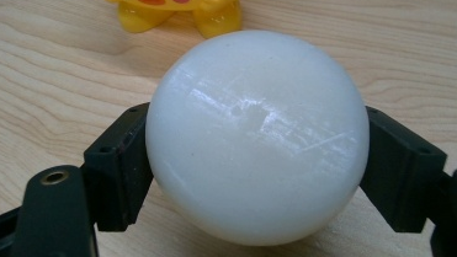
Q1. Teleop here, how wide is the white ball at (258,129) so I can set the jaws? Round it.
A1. 6 centimetres

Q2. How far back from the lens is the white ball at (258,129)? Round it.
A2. 7 centimetres

